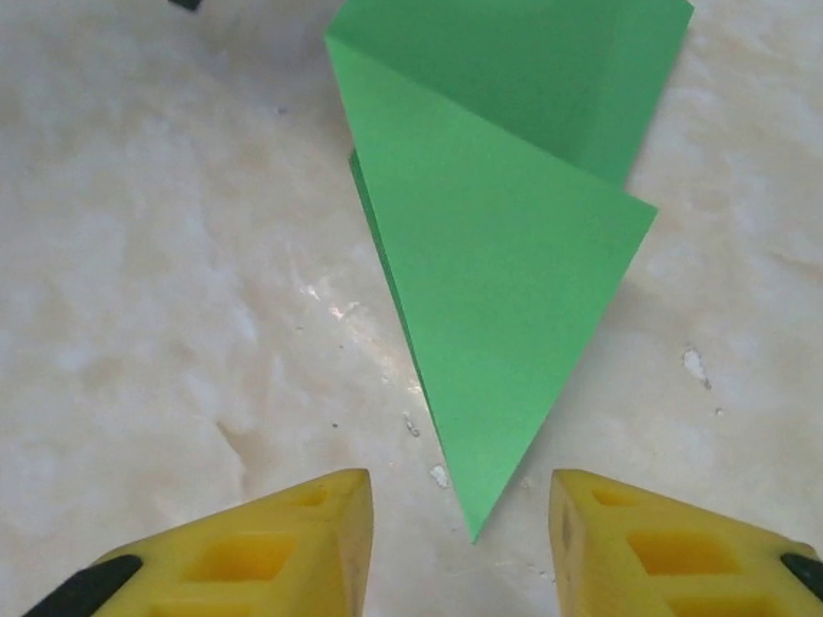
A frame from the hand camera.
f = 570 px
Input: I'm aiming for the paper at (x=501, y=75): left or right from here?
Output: It's right for the paper at (x=501, y=75).
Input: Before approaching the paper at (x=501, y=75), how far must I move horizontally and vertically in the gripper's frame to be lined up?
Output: Move 1.2 centimeters to the right and 5.6 centimeters up.
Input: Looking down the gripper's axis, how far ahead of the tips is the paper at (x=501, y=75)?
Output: Close to 10.3 centimeters.
